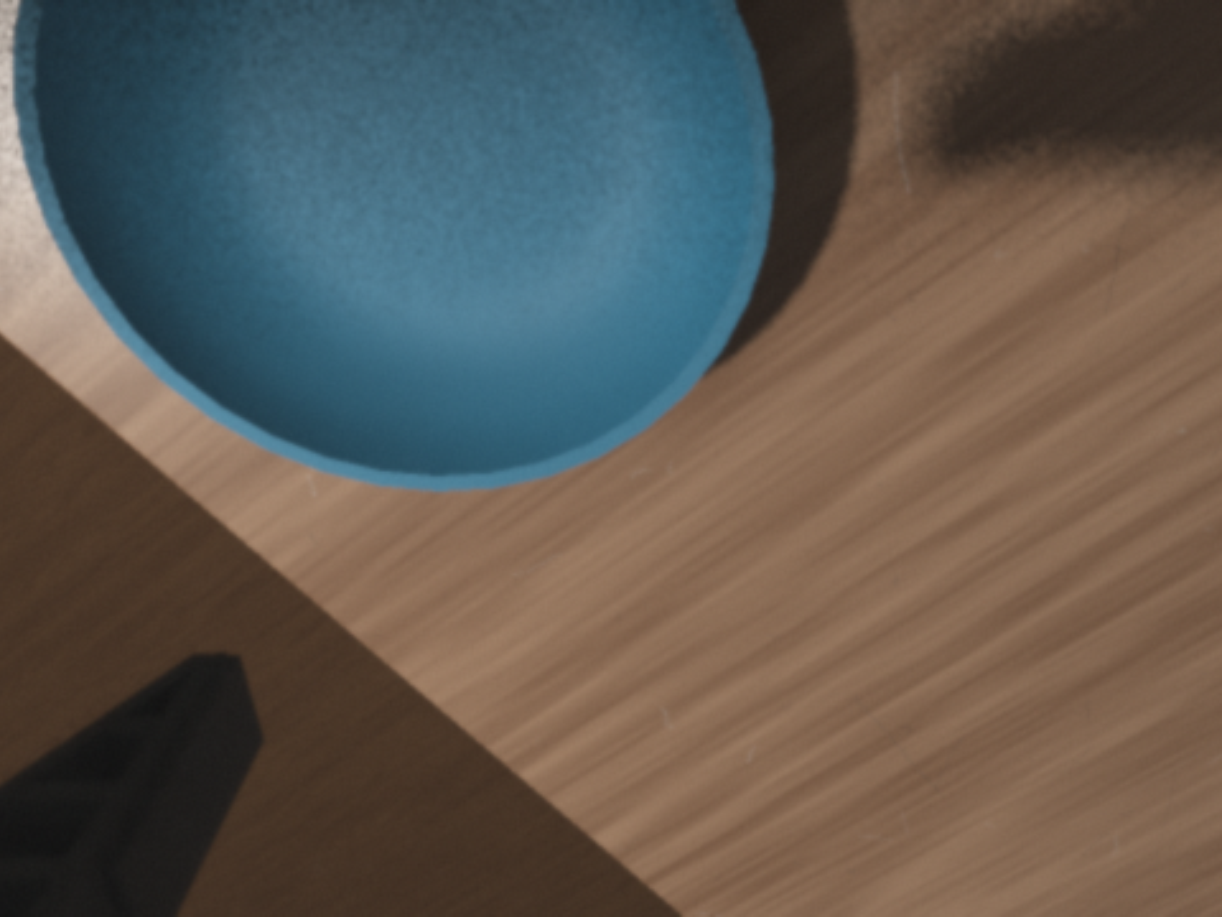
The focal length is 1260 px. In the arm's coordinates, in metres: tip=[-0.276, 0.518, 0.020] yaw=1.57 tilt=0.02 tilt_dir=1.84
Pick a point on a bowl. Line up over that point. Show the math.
Bowl: pixel (406, 215)
Where the gripper would land: (760, 249)
Error right in the image ≈ -0.058 m
Error up in the image ≈ 0.009 m
Image right, in the arm's axes = (cos(yaw), sin(yaw)) = (cos(1.57), sin(1.57)) = (0.001, 1.000)
Image up, in the arm's axes = (-sin(yaw), cos(yaw)) = (-1.000, 0.001)
Move = error right · image right + error up · image up = -0.058 · (0.001, 1.000) + 0.009 · (-1.000, 0.001) = (-0.009, -0.058) m
Target = tip + move = (-0.276, 0.518) + (-0.009, -0.058) = (-0.285, 0.460) m
Distance to move = √((-0.009)² + (-0.058)²) = 0.059 m
Lined up before moving (within 0.02 m)? 0.059 ≥ 0.02, so no
